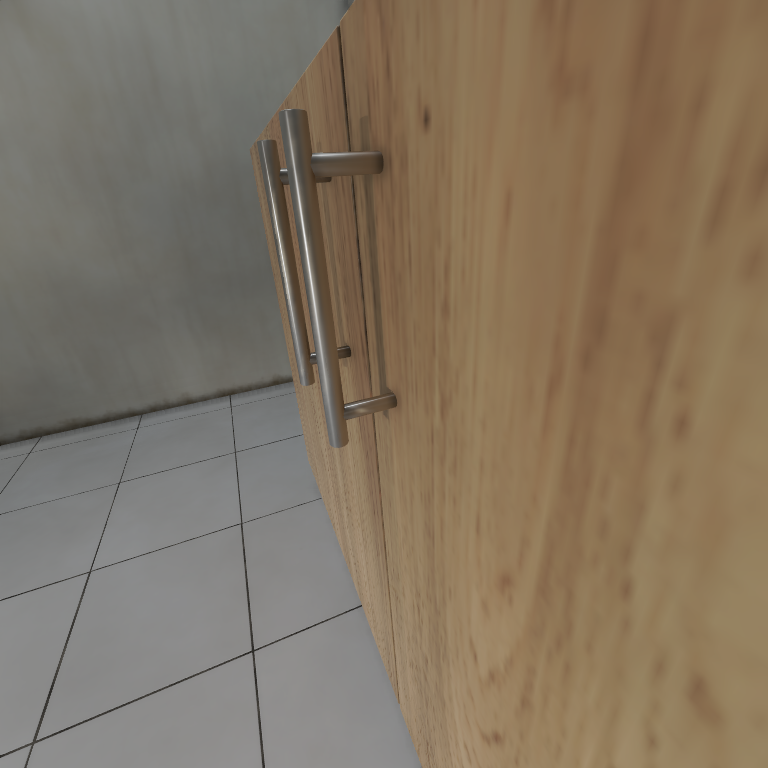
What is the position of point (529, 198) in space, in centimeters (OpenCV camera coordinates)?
(3.8, -4.9, 10.2)

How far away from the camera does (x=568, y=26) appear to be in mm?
81

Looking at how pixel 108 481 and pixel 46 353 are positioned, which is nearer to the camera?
pixel 108 481

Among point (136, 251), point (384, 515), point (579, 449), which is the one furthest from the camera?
point (136, 251)

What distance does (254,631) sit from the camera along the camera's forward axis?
0.665 metres

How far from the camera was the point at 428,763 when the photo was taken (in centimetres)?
39.4

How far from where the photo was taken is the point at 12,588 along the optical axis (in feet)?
2.537

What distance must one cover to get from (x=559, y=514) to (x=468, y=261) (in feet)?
0.286

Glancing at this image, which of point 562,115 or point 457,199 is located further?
point 457,199

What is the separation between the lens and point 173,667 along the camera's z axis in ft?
2.040

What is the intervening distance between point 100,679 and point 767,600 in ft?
2.834

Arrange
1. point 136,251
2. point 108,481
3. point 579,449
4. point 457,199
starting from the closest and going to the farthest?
1. point 579,449
2. point 457,199
3. point 108,481
4. point 136,251

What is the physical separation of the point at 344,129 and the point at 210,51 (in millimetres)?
1242

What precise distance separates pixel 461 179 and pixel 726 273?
0.085 metres

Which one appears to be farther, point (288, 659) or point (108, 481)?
point (108, 481)

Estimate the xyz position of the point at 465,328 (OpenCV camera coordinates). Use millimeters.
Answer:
(31, -21, 145)

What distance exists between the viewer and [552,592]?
131 mm

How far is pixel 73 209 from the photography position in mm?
1096

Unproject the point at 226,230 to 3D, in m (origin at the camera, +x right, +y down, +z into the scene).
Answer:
(-0.511, -0.498, 1.256)

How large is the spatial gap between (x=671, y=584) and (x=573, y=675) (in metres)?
0.068

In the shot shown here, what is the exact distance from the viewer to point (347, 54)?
190mm

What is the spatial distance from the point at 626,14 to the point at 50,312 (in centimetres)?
152.7

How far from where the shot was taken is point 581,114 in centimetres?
8.3
